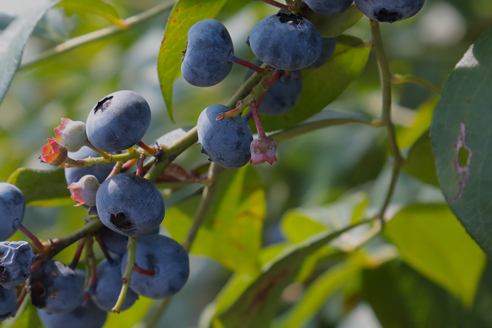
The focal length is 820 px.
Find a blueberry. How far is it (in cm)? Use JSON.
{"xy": [285, 42], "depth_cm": 15.2}
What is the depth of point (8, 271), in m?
0.162
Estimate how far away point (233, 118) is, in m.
0.156
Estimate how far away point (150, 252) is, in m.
0.179
